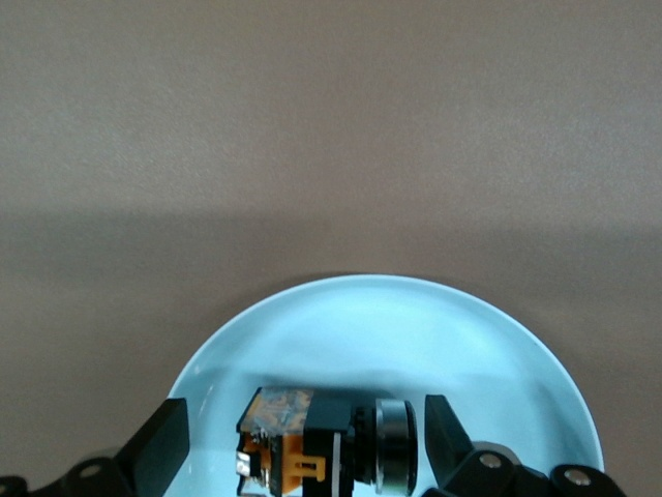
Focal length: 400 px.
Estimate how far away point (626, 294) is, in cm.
16.7
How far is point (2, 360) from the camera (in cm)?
18.8
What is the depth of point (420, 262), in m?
0.171
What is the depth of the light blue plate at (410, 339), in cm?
15.8
